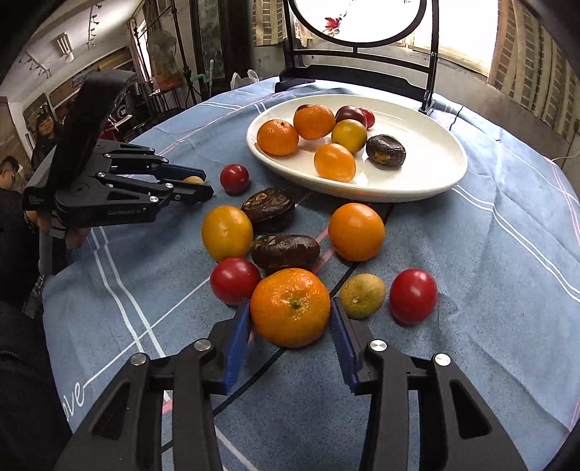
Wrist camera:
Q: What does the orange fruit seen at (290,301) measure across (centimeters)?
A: 4.0 cm.
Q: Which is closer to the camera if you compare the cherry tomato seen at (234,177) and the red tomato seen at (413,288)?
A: The red tomato.
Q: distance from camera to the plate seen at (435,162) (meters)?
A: 0.205 m.
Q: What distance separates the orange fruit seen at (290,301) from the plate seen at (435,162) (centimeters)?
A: 23.1 cm.
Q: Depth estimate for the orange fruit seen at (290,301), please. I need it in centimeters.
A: 10.3 cm.
